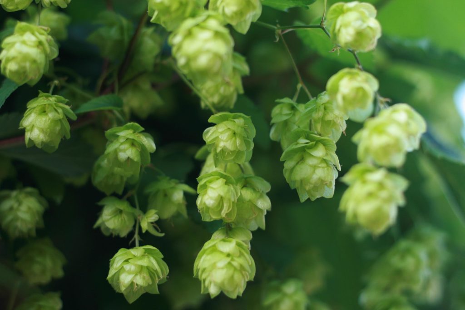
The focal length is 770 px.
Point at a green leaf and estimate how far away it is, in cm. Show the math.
Position in the image: (101, 104)
Endpoints: (74, 110), (122, 100)
Span in pixels = sqrt((122 - 74)**2 + (110 - 100)**2) = 49 px
Actual span ~ 2.6 cm
Distance from the camera = focal length * actual span / span in pixels = 770 * 2.6 / 49 = 40.9 cm
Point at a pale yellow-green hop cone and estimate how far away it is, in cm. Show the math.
Position in the image: (204, 48)
Endpoints: (196, 17), (209, 80)
Span in pixels = sqrt((209 - 196)**2 + (80 - 17)**2) = 64 px
Actual span ~ 2.9 cm
Distance from the camera = focal length * actual span / span in pixels = 770 * 2.9 / 64 = 34.9 cm
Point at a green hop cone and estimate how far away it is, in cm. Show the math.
Position in the image: (373, 197)
Endpoints: (368, 164), (376, 235)
Span in pixels = sqrt((376 - 368)**2 + (235 - 164)**2) = 71 px
Actual span ~ 3.1 cm
Distance from the camera = focal length * actual span / span in pixels = 770 * 3.1 / 71 = 33.6 cm
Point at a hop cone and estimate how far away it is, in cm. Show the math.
Position in the image: (310, 165)
Endpoints: (304, 130), (317, 197)
Span in pixels = sqrt((317 - 304)**2 + (197 - 130)**2) = 68 px
Actual span ~ 3.5 cm
Distance from the camera = focal length * actual span / span in pixels = 770 * 3.5 / 68 = 39.6 cm
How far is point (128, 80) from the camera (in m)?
0.46
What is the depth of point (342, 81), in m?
0.36
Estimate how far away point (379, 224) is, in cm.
34.1
